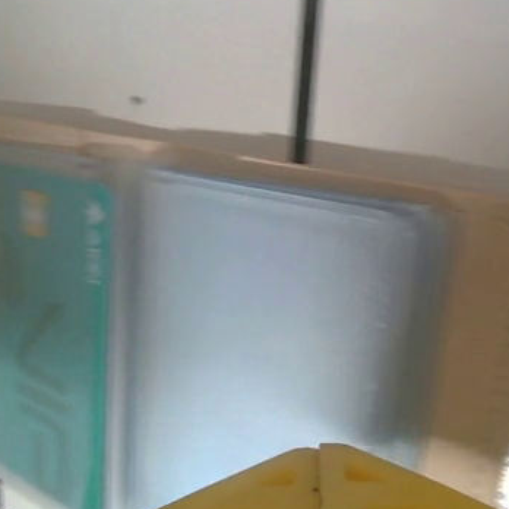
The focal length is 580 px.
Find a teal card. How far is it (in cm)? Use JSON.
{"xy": [40, 223], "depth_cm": 13.9}
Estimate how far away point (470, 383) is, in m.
0.10
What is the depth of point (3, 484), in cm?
17.9
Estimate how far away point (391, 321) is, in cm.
10.4
